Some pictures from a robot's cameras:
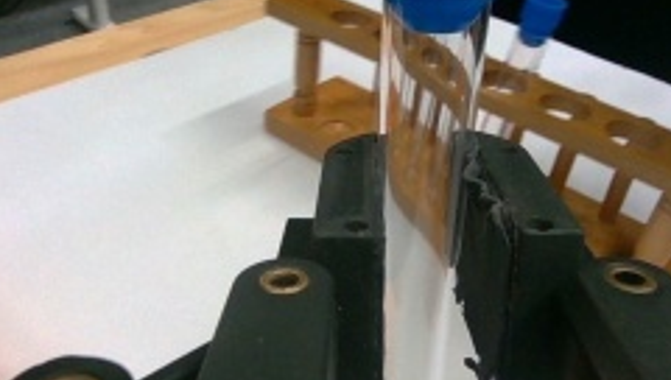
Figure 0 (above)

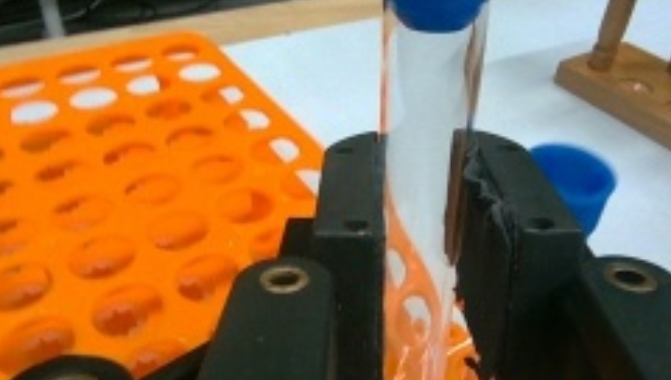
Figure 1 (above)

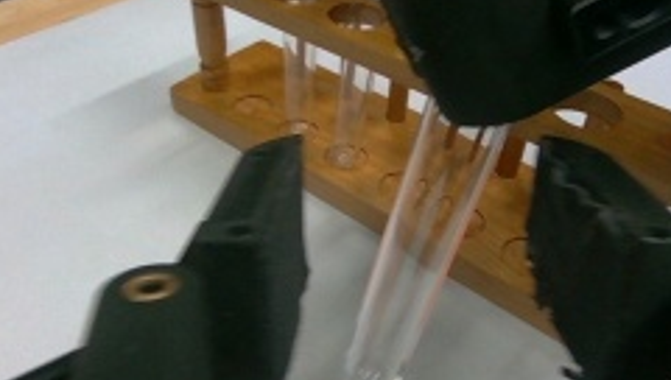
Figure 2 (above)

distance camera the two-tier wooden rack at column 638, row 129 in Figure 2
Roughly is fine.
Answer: 0.18 metres.
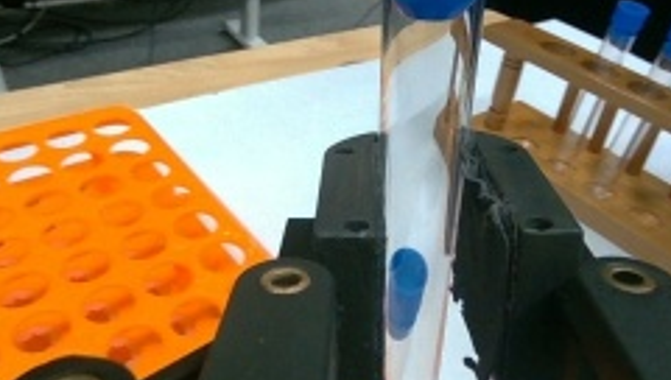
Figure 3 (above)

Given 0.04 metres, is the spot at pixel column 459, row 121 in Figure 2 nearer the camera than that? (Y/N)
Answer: N.
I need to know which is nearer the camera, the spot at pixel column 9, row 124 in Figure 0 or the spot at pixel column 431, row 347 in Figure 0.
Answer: The spot at pixel column 431, row 347 in Figure 0.
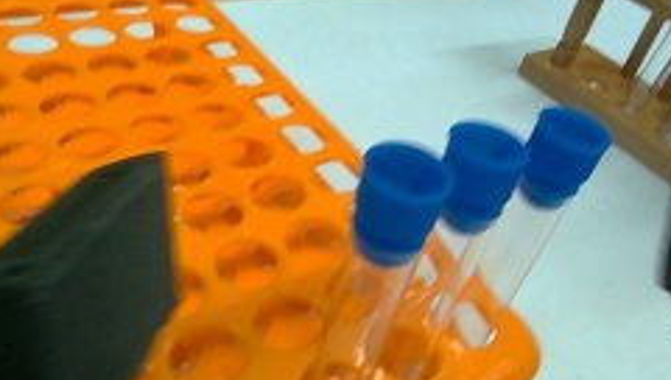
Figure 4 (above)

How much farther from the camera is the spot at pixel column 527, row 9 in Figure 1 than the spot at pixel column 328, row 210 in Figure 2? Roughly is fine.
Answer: 0.19 metres.
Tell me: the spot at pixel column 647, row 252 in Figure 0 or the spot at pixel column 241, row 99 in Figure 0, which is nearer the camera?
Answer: The spot at pixel column 647, row 252 in Figure 0.
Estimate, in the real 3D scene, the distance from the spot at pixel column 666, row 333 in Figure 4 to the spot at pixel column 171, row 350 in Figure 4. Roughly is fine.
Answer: 0.20 metres.
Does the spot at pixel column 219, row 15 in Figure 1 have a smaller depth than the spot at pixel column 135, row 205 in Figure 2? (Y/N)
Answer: N.
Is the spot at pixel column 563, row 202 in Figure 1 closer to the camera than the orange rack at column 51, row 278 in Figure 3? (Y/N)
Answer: Y.
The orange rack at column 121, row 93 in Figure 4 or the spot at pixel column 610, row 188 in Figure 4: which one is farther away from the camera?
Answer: The spot at pixel column 610, row 188 in Figure 4.
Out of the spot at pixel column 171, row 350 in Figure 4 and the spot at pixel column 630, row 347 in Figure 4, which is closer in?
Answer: The spot at pixel column 171, row 350 in Figure 4.
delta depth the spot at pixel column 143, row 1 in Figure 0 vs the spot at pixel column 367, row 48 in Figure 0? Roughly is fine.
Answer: 1.69 metres.
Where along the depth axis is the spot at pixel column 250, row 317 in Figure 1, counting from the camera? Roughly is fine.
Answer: 0.07 metres.
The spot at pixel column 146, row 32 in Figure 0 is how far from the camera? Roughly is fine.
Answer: 0.52 metres.
